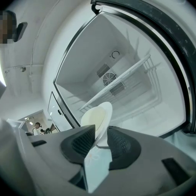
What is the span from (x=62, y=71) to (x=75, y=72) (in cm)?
8.1

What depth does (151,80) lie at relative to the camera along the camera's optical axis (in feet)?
0.633

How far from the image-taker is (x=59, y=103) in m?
1.364

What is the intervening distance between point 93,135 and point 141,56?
0.270 metres

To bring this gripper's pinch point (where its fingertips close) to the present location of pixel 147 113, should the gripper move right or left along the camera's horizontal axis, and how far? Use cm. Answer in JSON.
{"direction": "right", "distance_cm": 23.7}

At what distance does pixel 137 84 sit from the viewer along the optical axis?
27.0cm

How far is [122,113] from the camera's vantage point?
0.359 meters

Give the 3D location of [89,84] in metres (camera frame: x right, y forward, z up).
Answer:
(-0.065, 0.422, 0.098)

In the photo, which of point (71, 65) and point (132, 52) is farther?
point (71, 65)

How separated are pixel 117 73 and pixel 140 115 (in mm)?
261

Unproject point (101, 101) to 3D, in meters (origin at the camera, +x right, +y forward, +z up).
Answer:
(0.021, 0.416, -0.026)

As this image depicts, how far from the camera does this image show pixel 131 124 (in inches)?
9.67

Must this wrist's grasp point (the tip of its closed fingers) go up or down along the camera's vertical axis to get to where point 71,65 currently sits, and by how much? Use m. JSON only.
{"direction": "up", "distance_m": 0.204}

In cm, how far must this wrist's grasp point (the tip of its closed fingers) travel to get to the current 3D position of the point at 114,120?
32.9

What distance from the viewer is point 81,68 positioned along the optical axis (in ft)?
0.971

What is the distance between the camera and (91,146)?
0.093 m

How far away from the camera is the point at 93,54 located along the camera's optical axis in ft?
0.809

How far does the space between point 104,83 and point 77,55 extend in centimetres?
21.8

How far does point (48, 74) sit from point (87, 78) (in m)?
1.772

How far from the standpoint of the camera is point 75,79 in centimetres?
35.9

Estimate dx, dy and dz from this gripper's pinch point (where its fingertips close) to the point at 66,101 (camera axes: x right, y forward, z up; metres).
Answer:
(-0.157, 0.164, 0.033)

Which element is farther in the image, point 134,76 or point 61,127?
point 61,127

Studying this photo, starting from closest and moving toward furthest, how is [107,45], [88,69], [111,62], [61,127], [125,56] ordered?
[107,45]
[125,56]
[111,62]
[88,69]
[61,127]

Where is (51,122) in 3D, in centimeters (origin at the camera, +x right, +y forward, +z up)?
(-261.0, 261.7, -138.1)

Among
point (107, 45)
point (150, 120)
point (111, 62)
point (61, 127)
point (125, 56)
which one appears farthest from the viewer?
point (61, 127)

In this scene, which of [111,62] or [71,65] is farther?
[111,62]

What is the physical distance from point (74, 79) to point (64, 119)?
3.671ft
